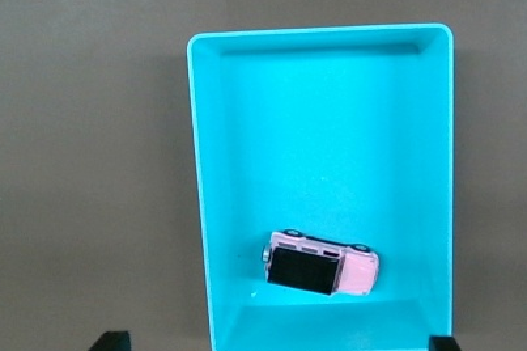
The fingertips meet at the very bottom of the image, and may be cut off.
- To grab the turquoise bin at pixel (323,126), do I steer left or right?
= right
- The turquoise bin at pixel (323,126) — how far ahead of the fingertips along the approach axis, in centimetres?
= 40.5
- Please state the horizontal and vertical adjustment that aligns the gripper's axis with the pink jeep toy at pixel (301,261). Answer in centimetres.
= left: 0.2 and down: 8.8
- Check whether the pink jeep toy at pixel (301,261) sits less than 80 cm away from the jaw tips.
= Yes
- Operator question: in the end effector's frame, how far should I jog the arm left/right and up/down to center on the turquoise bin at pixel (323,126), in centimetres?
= right: 2.2 and up: 5.2
